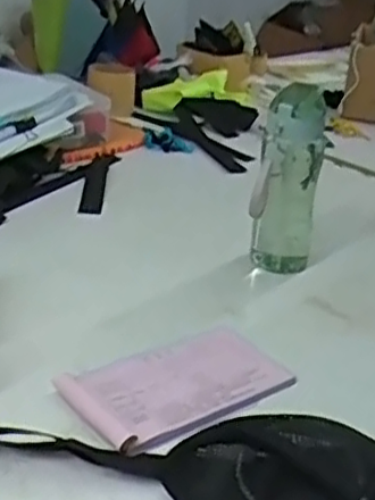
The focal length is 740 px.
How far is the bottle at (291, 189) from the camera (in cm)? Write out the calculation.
Endpoints: (301, 82), (271, 272)
True size ≈ 22.1 cm
Size in pixels = √((301 − 271)² + (272 − 82)²) = 192 px
Distance = focal length × true size / size in pixels = 740 × 22.1 / 192 = 85.2 cm
